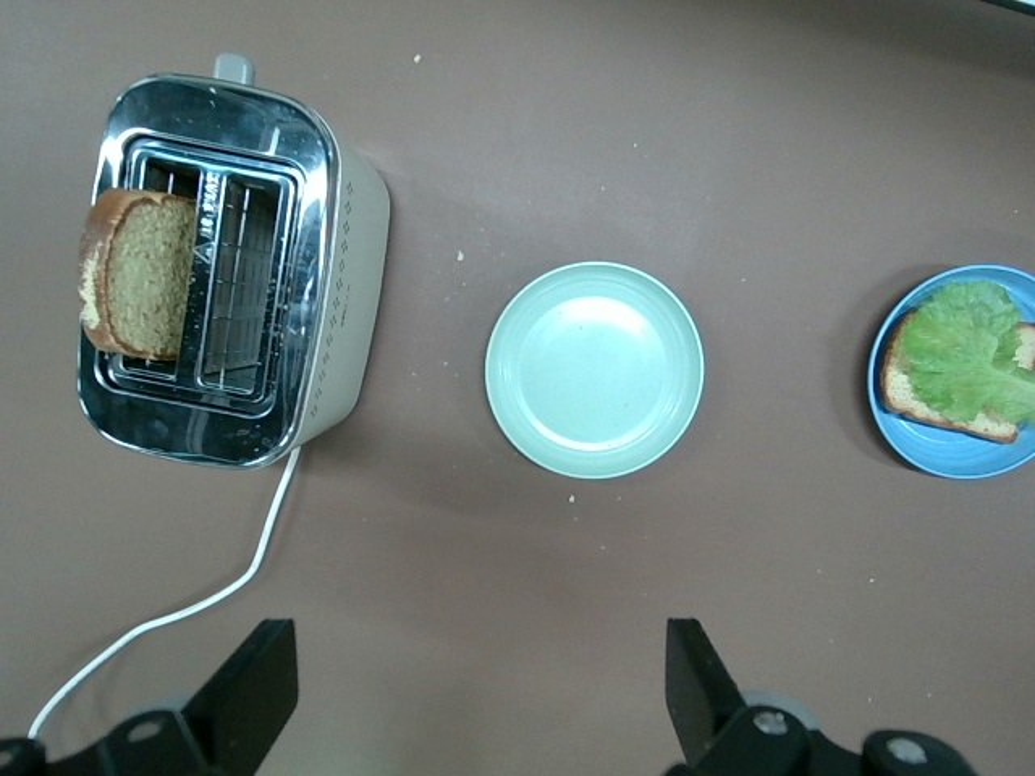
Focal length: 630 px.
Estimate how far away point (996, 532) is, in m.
0.61
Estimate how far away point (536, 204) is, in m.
0.57
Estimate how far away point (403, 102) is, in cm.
56.2
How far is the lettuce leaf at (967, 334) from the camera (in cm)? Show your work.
Actual size ≈ 12.7 cm
Opposite edges: (967, 282), (967, 421)
Size in pixels = 421 − 282 = 139 px
Distance from the camera = focal length × actual size ÷ size in pixels = 630 × 12.7 ÷ 139 = 57.6 cm
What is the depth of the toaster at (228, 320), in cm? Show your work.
Actual size ≈ 24.4 cm
Opposite edges: (212, 464), (254, 87)
Size in pixels = √((254 − 212)² + (464 − 87)²) = 379 px
Distance from the camera = focal length × actual size ÷ size in pixels = 630 × 24.4 ÷ 379 = 40.6 cm
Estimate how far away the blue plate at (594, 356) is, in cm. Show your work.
Actual size ≈ 19.8 cm
Opposite edges: (485, 370), (702, 370)
Size in pixels = 702 − 485 = 217 px
Distance from the camera = focal length × actual size ÷ size in pixels = 630 × 19.8 ÷ 217 = 57.5 cm
